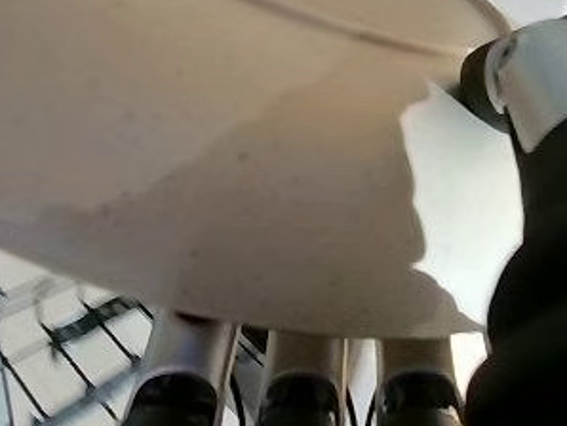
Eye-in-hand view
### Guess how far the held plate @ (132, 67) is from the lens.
roughly 4 in

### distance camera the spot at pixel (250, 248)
roughly 4 in

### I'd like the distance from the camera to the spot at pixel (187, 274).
roughly 4 in

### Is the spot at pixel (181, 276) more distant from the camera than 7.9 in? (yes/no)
no

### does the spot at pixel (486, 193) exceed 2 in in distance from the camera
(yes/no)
yes

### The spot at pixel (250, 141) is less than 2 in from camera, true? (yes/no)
no

